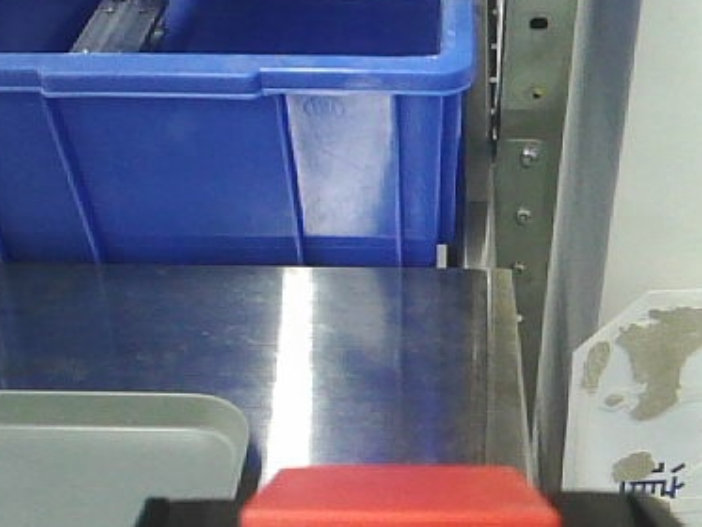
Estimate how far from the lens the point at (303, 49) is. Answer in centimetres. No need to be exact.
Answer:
roughly 86 centimetres
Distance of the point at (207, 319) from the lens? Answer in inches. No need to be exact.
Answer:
roughly 22 inches
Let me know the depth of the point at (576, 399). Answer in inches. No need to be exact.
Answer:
roughly 35 inches
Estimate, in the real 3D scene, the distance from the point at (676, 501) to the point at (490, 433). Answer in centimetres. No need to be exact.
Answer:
roughly 59 centimetres
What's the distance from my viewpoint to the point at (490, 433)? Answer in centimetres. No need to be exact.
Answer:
roughly 46 centimetres
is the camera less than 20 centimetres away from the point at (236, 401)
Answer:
no
